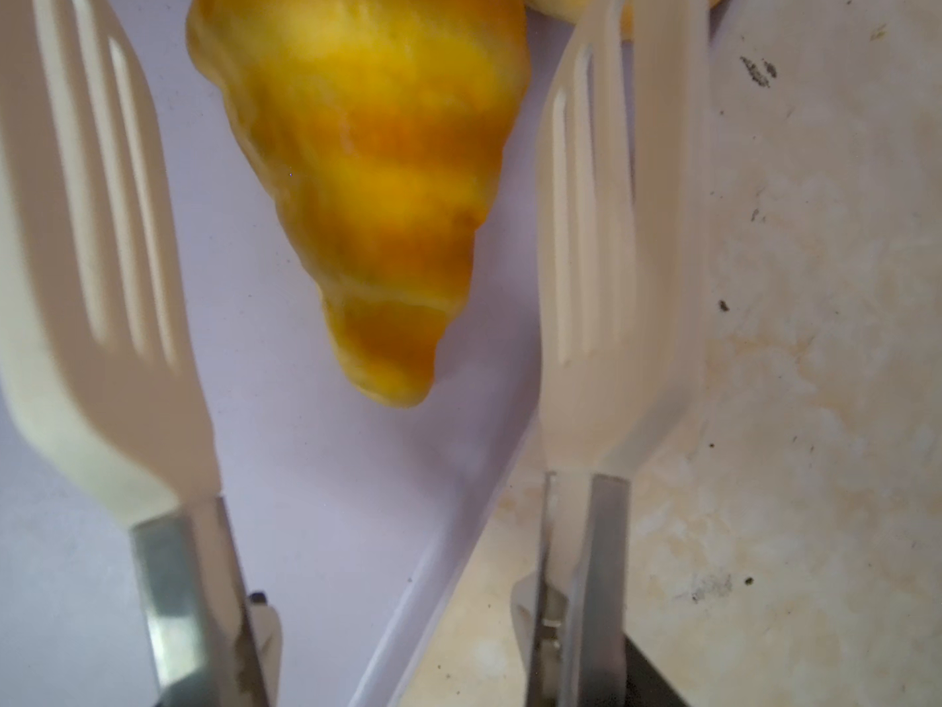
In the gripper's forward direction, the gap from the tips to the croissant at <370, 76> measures 4.0cm.
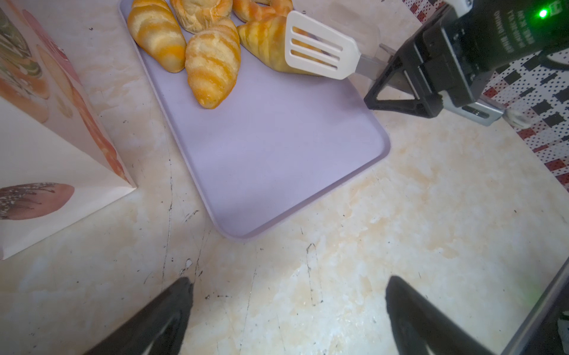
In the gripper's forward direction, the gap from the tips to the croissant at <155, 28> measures 23.8cm.
